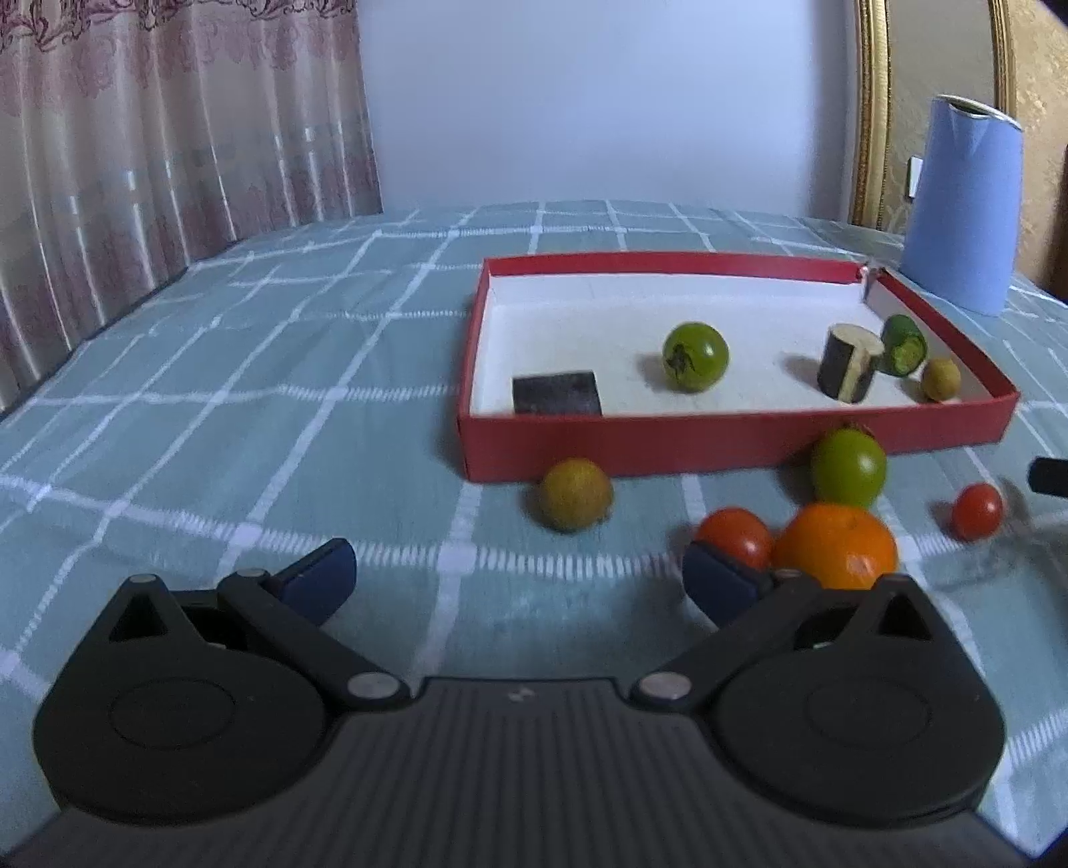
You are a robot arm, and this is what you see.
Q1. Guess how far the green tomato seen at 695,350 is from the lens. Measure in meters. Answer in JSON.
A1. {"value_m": 0.225}

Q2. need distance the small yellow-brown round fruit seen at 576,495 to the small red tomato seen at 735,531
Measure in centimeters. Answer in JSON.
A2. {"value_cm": 5.5}

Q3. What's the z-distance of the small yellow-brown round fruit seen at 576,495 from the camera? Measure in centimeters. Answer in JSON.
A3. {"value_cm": 16.6}

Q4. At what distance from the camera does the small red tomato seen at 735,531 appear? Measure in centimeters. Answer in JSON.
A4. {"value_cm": 14.5}

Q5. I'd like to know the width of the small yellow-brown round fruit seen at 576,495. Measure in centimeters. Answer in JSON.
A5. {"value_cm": 2.6}

